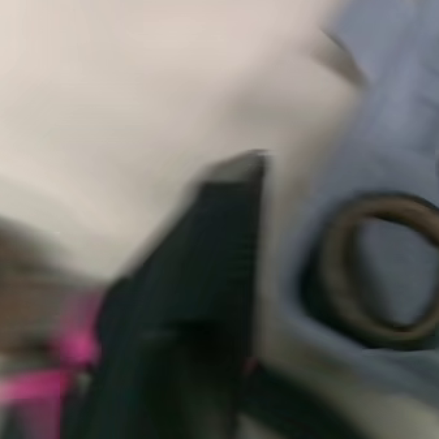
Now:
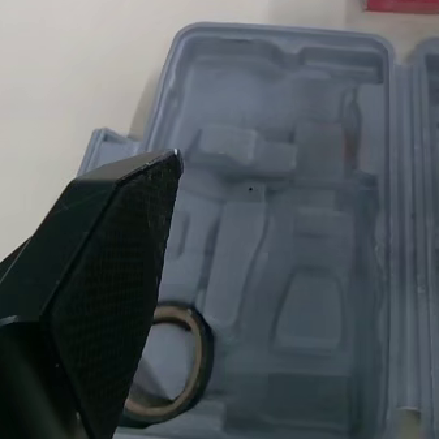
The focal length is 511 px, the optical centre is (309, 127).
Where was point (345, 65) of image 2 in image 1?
out of view
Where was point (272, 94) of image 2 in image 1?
out of view
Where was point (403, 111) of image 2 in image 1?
out of view
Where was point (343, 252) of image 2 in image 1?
out of view
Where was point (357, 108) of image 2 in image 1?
out of view
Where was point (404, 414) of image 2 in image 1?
out of view
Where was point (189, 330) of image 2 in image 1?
out of view
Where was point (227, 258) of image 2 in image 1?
out of view
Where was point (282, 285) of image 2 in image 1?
out of view
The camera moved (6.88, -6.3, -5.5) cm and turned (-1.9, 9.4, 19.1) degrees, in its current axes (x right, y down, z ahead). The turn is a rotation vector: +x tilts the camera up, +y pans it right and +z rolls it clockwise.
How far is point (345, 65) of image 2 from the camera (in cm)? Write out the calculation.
Match in image 1: out of view, so can't triangulate
Depth ≈ 28.1 cm
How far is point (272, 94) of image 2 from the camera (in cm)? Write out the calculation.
Match in image 1: out of view, so can't triangulate
Depth ≈ 27.5 cm
